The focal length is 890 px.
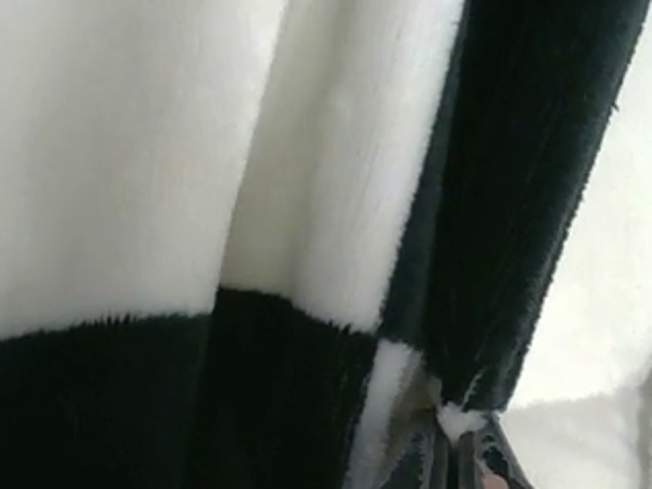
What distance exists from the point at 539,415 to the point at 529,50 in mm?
68

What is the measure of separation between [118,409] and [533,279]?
6.7cm

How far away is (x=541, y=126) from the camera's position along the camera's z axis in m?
0.152

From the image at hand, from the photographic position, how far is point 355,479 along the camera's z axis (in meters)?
0.133

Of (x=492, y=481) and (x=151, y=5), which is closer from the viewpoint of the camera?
(x=492, y=481)

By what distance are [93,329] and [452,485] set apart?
2.16 inches

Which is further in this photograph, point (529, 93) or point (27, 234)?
point (529, 93)

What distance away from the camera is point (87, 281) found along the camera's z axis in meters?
0.128

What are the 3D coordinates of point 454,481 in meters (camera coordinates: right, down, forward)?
(0.016, 0.029, 0.106)

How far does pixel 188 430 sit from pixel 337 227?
3.6cm

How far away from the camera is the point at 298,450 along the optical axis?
0.133 metres

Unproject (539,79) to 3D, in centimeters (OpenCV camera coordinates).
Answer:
(3.8, -2.9, 15.5)

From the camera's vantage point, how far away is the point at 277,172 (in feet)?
0.458

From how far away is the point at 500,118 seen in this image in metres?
0.152

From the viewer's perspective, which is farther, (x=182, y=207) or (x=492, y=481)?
(x=182, y=207)

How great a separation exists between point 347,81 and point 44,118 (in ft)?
0.141

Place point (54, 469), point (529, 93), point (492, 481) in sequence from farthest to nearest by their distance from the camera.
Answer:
point (529, 93) > point (54, 469) > point (492, 481)

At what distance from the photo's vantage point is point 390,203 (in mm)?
135

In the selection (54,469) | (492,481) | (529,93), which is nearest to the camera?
(492,481)

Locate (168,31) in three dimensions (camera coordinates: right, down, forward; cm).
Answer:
(-2.1, -3.0, 13.3)

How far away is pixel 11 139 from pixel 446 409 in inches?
2.81

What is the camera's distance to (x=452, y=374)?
0.450ft

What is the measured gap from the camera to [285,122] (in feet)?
0.461
